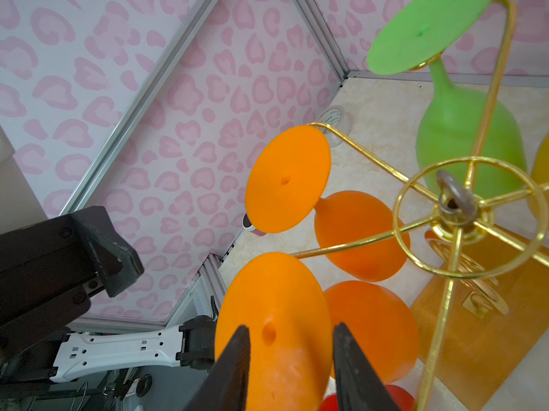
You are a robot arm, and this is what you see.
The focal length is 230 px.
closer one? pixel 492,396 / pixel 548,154 Pixel 548,154.
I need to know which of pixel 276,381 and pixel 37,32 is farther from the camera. Pixel 37,32.
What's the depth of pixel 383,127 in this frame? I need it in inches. 21.3 inches.
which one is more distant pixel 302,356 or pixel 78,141 Pixel 78,141.
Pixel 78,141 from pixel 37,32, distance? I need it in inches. 7.4 inches.
